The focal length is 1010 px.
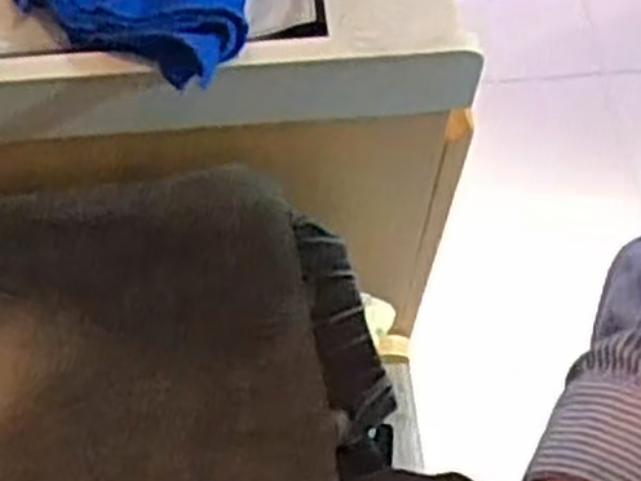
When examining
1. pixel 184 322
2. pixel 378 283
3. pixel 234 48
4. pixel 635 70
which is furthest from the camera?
pixel 635 70

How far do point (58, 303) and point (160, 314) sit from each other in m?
0.054

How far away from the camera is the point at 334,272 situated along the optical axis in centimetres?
55.1

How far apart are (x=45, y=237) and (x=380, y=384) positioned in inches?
7.50

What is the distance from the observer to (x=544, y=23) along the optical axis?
1.355 metres

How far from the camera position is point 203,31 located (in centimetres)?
45.5

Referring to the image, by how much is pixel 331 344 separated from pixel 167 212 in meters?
0.109

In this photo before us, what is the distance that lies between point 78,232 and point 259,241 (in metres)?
0.095

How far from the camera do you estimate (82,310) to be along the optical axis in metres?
0.518

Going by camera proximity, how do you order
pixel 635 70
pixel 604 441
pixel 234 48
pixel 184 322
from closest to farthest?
pixel 604 441 → pixel 234 48 → pixel 184 322 → pixel 635 70

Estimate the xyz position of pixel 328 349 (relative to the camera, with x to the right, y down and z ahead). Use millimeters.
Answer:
(4, 56, 528)

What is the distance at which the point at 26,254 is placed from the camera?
52.8cm

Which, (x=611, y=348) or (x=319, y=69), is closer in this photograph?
(x=611, y=348)

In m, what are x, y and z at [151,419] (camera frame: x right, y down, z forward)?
(-0.082, 0.087, 0.497)

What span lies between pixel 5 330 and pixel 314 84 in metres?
0.202

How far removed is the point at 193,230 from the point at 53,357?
0.312 feet

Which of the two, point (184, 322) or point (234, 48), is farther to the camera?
point (184, 322)

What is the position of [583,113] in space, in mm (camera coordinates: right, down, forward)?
(348, -170, 1355)

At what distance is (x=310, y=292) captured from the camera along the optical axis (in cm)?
53.6

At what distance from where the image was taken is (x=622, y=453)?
32.1 centimetres

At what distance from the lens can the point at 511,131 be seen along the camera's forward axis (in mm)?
1366

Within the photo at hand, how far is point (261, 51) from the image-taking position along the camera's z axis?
18.61 inches
